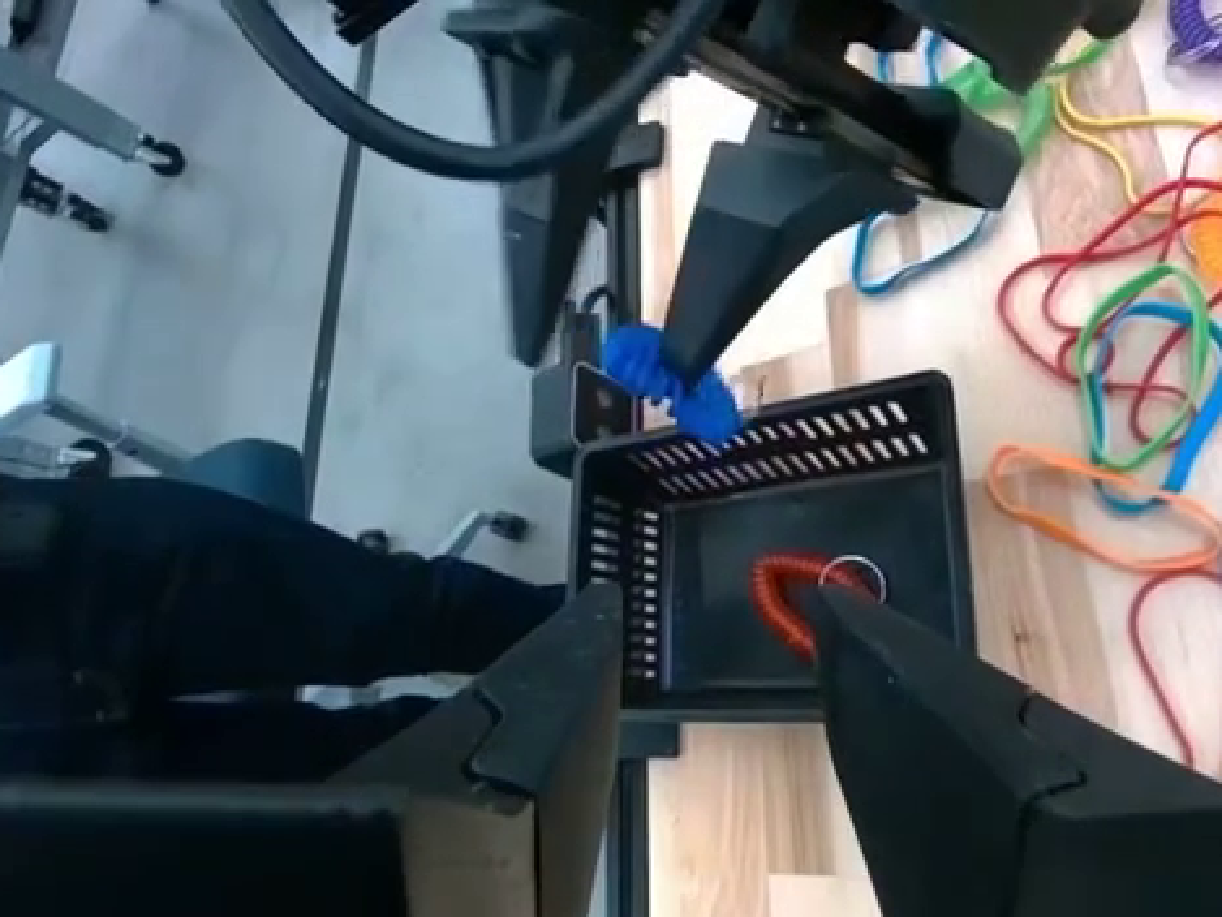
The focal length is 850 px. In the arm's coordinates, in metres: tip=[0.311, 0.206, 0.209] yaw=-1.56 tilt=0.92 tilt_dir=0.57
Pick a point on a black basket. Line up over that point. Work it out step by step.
Black basket: at (832, 483)
Spot straight below the gripper: (1053, 736)
Offset right in the picture ≈ -0.067 m
Offset up in the picture ≈ 0.103 m
Picture right, in the arm's axes = (cos(yaw), sin(yaw)) = (cos(-1.56), sin(-1.56)) = (0.011, -1.000)
Picture up, in the arm's axes = (-sin(yaw), cos(yaw)) = (1.000, 0.011)
Move = offset right × picture right + offset up × picture up = -0.067 × (0.011, -1.000) + 0.103 × (1.000, 0.011) = (0.102, 0.068) m
Target = tip + move = (0.311, 0.206) + (0.102, 0.068) = (0.413, 0.274) m
Length of the move = √(0.102² + 0.068²) = 0.123 m
Lined up to begin with (within 0.02 m)? 0.123 ≥ 0.02, so no
